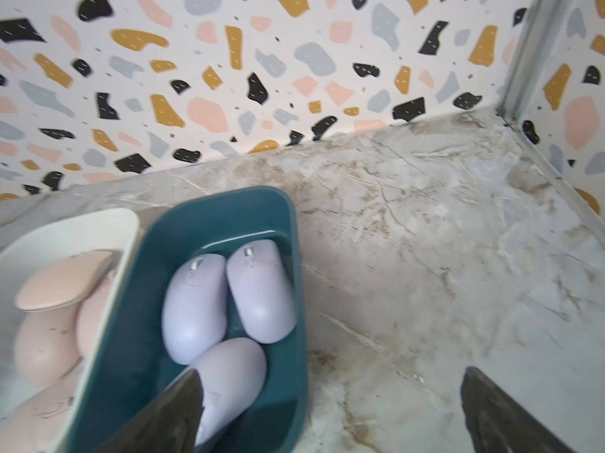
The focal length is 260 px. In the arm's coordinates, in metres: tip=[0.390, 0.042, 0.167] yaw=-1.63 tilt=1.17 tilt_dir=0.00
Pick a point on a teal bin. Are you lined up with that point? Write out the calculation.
Teal bin: at (212, 223)
Where the gripper would land if lowered vertically: (360, 431)
Offset right in the image ≈ -0.162 m
Offset up in the image ≈ 0.187 m
Image right, in the arm's axes = (cos(yaw), sin(yaw)) = (cos(-1.63), sin(-1.63)) = (-0.059, -0.998)
Image up, in the arm's axes = (-sin(yaw), cos(yaw)) = (0.998, -0.059)
Move = offset right × image right + offset up × image up = -0.162 × (-0.059, -0.998) + 0.187 × (0.998, -0.059) = (0.196, 0.151) m
Target = tip + move = (0.390, 0.042) + (0.196, 0.151) = (0.586, 0.193) m
Length of the move = √(0.196² + 0.151²) = 0.247 m
Lined up (within 0.02 m)? 0.247 ≥ 0.02, so no
